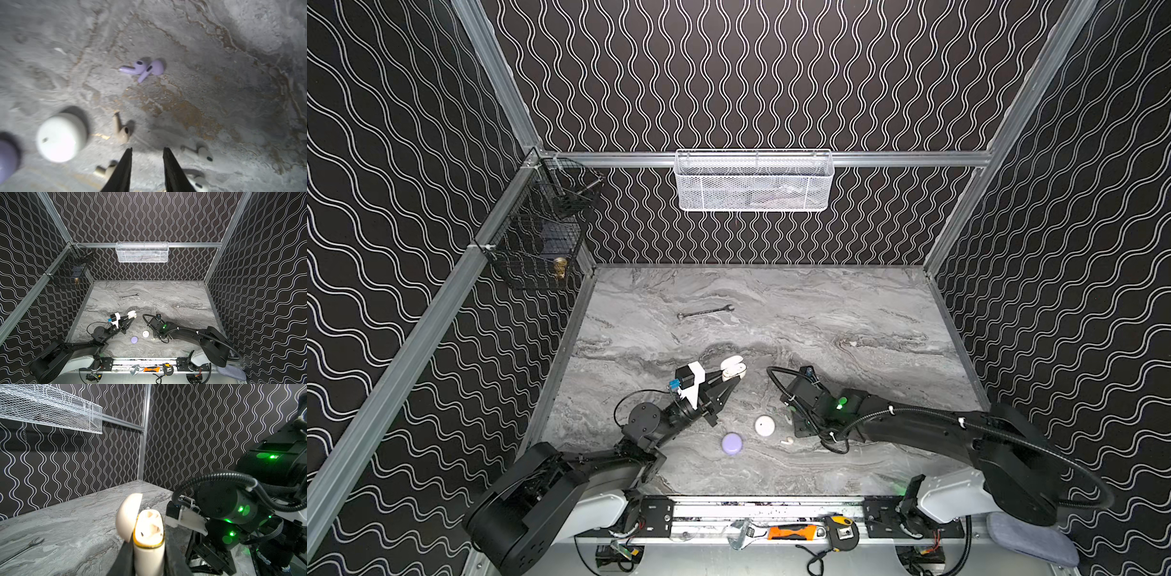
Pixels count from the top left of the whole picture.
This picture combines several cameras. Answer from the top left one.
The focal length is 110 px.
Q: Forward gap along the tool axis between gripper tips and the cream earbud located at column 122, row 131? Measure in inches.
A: The approach depth from the fingertips to the cream earbud located at column 122, row 131 is about 1.4 inches.
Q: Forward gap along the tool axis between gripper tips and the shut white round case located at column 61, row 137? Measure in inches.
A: The approach depth from the fingertips to the shut white round case located at column 61, row 137 is about 0.8 inches.
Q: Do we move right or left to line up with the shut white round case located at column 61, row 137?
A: Aligning the TCP with the shut white round case located at column 61, row 137 requires a shift to the left.
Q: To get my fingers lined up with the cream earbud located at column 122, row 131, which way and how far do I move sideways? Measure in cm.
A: Measured left/right from the fingertips, the cream earbud located at column 122, row 131 sits 3.0 centimeters left.
